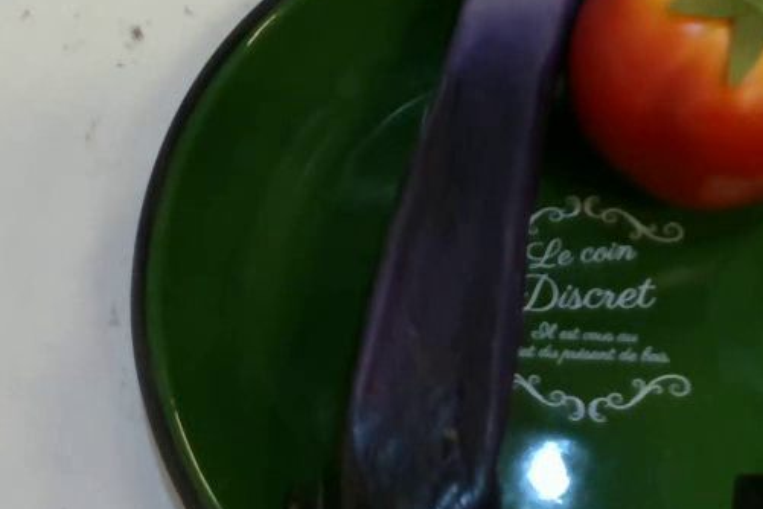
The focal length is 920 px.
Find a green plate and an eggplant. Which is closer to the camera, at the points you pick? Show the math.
Green plate: at (262, 284), depth ≈ 25.2 cm
Eggplant: at (453, 329), depth ≈ 21.3 cm
Depths: 21.3 < 25.2
Closer: eggplant
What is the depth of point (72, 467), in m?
0.247
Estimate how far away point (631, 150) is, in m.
0.230
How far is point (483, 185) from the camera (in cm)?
22.2
